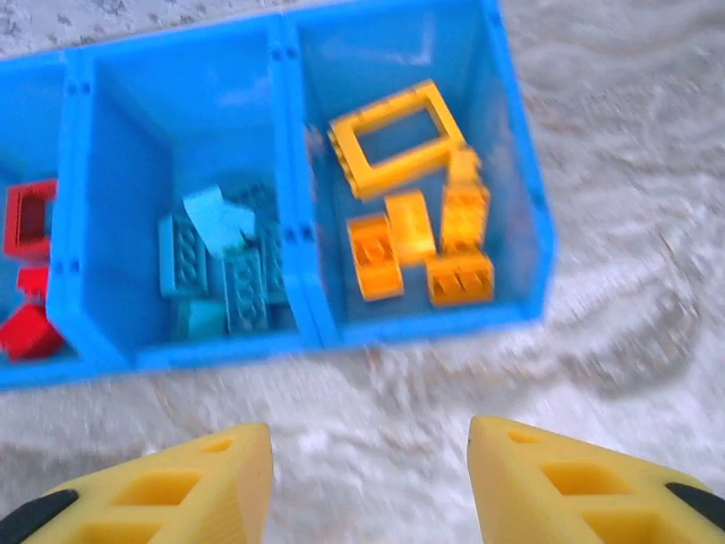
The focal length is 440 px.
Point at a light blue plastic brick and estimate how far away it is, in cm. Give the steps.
Location: (182, 252)
Edge pixels: (160, 256), (205, 255)
Apparent size = √((205 − 160)² + (256 − 255)²) = 45 px
Physical size ≈ 3.6 cm
Distance = focal length × physical size ÷ apparent size = 440 × 3.6 ÷ 45 = 35.2 cm
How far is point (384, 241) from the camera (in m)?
0.341
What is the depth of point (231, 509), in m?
0.069
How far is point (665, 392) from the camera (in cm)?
33.2
